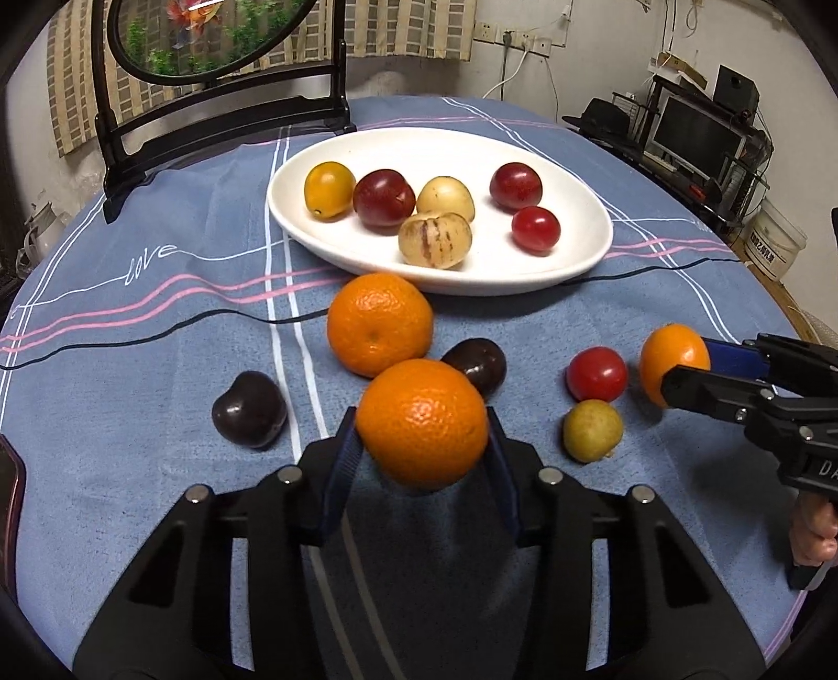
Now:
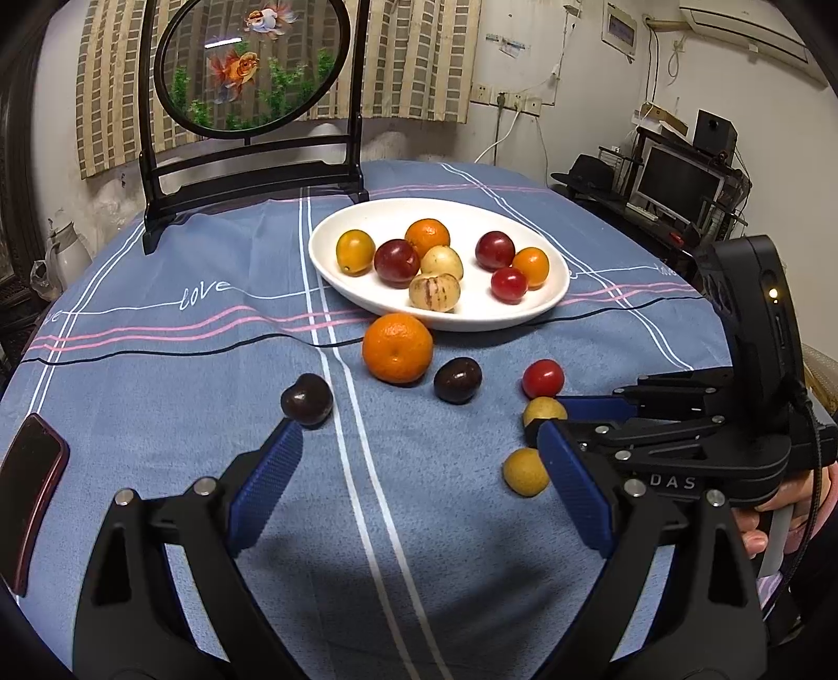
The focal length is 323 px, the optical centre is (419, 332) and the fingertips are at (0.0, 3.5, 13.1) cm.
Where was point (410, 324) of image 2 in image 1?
[397, 291]
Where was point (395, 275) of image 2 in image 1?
[381, 217]
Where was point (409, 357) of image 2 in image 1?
[395, 342]
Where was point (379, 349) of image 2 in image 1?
[350, 331]
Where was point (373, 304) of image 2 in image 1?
[348, 261]
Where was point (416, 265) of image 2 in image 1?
[410, 203]
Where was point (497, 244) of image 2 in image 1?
[518, 178]
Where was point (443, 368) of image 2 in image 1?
[449, 355]
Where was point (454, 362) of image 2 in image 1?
[465, 347]
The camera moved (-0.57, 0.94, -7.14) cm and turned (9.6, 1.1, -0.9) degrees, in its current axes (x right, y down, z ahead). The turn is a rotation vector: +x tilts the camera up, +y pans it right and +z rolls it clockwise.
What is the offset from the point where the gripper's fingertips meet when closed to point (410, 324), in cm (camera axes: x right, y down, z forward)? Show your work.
Same point in image 1: (397, 291)
Lens distortion: small
Without the rotation = (397, 291) rotated by (-9.6, -1.1, 0.9) degrees = (391, 345)
Parallax in y = 345 - 324 = 21 px
Pixels from centre = 345 - 332 = 13 px
Depth = (focal length * move down - pixels from centre * move ahead) / parallax = (323 * 0.94 - 13 * (-7.14)) / 21 = (303.62 - (-92.82)) / 21 = 396.44 / 21 = 18.9 cm
Right of the camera = (x - centre x) * depth / focal length = (410 - 419) * 18.9 / 323 = -0.5 cm
Down from the camera = (y - centre y) * depth / focal length = (324 - 332) * 18.9 / 323 = -0.5 cm
From the fingertips = (right, down, depth) - fingertips = (-0.5, -0.5, 18.9) - (0.0, 3.5, 13.1) = (-0.5, -4.0, 5.8) cm
Between the fingers? no
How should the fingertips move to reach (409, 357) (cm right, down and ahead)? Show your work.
Same point in image 1: (395, 342)
Lens distortion: small
Without the rotation = (395, 342) rotated by (-9.6, -1.1, 0.9) degrees = (388, 397)
Parallax in y = 397 - 357 = 40 px
Pixels from centre = 397 - 332 = 65 px
Depth = (focal length * move down - pixels from centre * move ahead) / parallax = (323 * 0.94 - 65 * (-7.14)) / 40 = (303.62 - (-464.1)) / 40 = 767.72 / 40 = 19.2 cm
Right of the camera = (x - centre x) * depth / focal length = (409 - 419) * 19.2 / 323 = -0.6 cm
Down from the camera = (y - centre y) * depth / focal length = (357 - 332) * 19.2 / 323 = 1.5 cm
From the fingertips = (right, down, depth) - fingertips = (-0.6, 1.5, 19.2) - (0.0, 3.5, 13.1) = (-0.6, -2.0, 6.1) cm
Between the fingers? no
